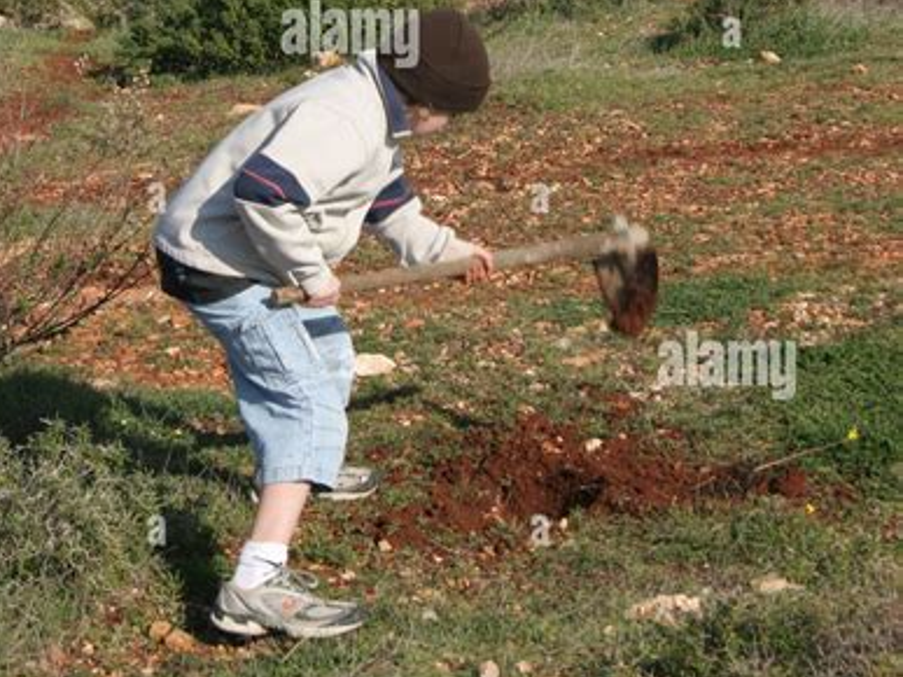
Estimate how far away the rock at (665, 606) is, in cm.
406.4
